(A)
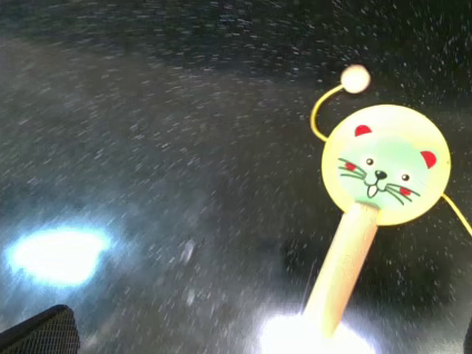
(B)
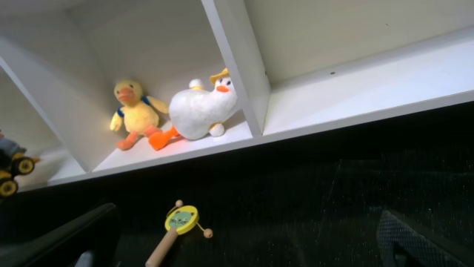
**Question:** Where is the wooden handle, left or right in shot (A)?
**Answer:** right

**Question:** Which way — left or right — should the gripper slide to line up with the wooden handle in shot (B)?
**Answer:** left

